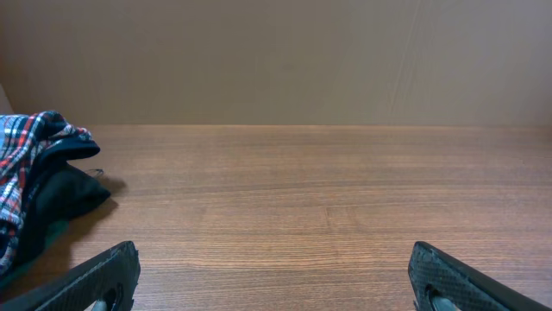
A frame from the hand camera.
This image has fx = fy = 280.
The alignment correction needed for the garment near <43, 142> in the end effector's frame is 0.28 m to the left and 0.06 m down.
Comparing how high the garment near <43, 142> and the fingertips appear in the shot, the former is higher.
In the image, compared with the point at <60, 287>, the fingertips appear higher.
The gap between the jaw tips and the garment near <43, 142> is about 0.37 m.
